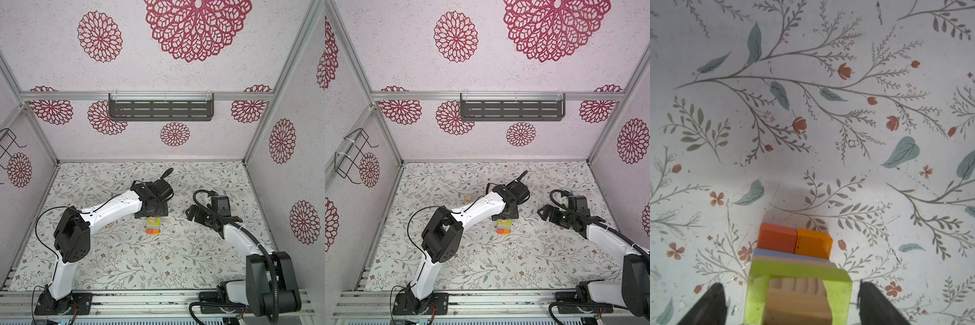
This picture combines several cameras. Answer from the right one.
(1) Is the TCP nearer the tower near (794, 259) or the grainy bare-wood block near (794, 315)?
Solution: grainy bare-wood block
